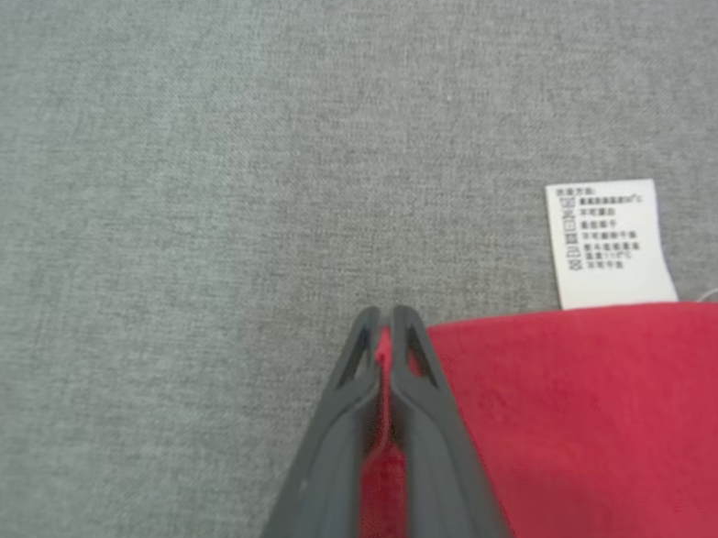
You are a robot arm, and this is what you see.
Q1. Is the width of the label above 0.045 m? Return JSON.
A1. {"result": false}

